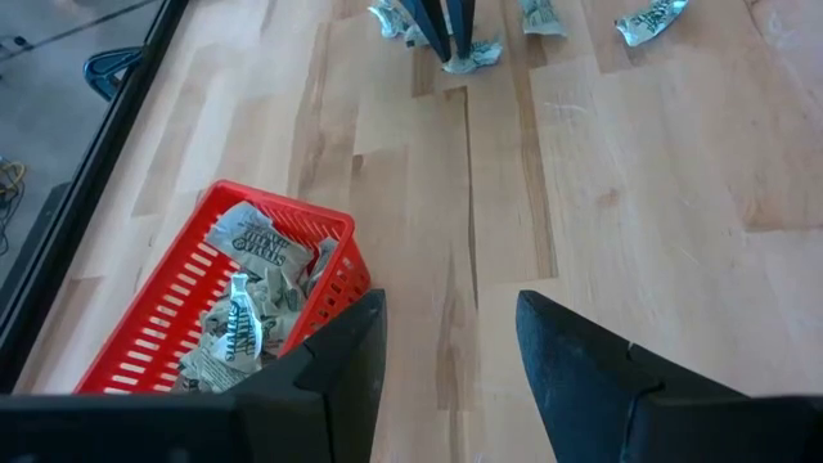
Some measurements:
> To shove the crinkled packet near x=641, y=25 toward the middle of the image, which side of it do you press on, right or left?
right
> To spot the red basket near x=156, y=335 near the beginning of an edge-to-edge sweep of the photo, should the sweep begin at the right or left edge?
left
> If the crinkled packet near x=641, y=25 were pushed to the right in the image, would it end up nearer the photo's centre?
no
